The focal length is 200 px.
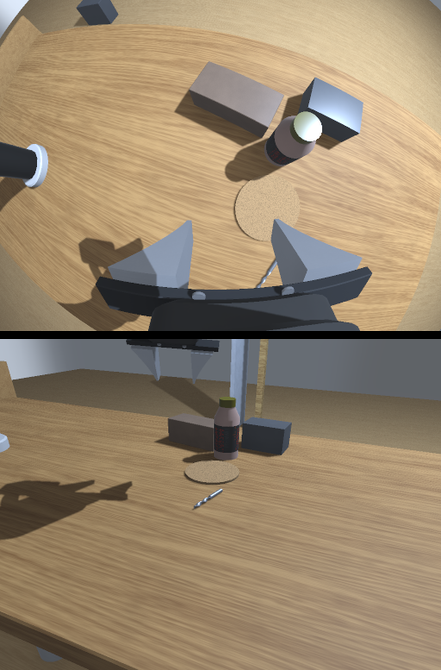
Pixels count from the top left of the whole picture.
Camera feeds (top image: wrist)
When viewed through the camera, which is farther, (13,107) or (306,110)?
(13,107)

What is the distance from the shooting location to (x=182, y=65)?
30.9 cm

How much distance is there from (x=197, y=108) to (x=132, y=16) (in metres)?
1.42

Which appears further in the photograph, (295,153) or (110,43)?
(110,43)

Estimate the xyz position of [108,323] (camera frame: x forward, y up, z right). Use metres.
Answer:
(0.247, -0.296, -0.209)

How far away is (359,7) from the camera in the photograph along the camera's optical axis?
3.501ft

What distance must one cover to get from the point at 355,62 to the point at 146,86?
1.33 metres

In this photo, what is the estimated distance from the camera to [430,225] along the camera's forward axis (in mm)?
249

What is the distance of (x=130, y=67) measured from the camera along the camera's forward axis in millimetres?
314

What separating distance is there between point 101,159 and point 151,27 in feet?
0.93

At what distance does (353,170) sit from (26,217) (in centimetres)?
65.7

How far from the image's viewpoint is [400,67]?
38.15 inches

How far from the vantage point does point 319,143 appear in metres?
0.28

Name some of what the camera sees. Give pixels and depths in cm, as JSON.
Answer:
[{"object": "coaster", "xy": [266, 205], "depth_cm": 26.9}, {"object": "block", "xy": [235, 98], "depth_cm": 24.4}, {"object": "bottle", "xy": [293, 139], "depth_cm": 18.9}]

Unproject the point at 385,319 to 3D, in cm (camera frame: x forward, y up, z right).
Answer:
(22.5, -32.8, 35.2)

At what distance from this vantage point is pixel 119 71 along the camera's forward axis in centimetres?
31.3

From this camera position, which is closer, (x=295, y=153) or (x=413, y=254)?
(x=295, y=153)

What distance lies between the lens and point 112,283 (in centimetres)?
6.4
